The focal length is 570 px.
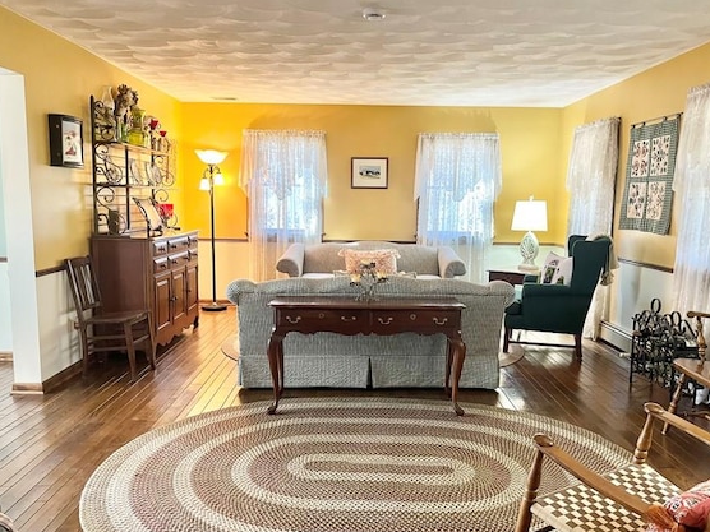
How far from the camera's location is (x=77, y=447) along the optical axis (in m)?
3.08

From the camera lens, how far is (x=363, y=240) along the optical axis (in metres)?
7.17

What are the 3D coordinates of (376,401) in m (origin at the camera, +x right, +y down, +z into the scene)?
(0.14, 0.89, 3.76)

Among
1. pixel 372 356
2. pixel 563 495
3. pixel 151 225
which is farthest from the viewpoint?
pixel 151 225

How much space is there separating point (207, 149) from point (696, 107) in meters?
5.22

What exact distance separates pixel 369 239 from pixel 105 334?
11.5 feet

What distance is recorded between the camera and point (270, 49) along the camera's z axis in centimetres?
438

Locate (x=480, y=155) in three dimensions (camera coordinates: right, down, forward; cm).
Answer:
(152, -134, 696)

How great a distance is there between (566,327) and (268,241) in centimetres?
372

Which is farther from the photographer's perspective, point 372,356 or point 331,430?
point 372,356

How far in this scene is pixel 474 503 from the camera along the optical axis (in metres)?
2.51

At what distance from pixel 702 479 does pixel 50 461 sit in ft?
10.6

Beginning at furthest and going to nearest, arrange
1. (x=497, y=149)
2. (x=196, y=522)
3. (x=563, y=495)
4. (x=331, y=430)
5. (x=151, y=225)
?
1. (x=497, y=149)
2. (x=151, y=225)
3. (x=331, y=430)
4. (x=196, y=522)
5. (x=563, y=495)

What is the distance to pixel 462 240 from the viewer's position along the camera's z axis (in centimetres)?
705

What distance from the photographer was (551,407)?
3720 millimetres

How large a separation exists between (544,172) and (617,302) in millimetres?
2312

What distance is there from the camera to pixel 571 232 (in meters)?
6.26

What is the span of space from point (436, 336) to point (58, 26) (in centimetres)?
328

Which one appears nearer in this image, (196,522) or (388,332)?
(196,522)

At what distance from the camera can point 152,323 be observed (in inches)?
182

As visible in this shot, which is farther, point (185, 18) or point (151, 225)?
point (151, 225)

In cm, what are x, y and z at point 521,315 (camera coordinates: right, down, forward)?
(143, 43, 491)

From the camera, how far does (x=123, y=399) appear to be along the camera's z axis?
12.4ft
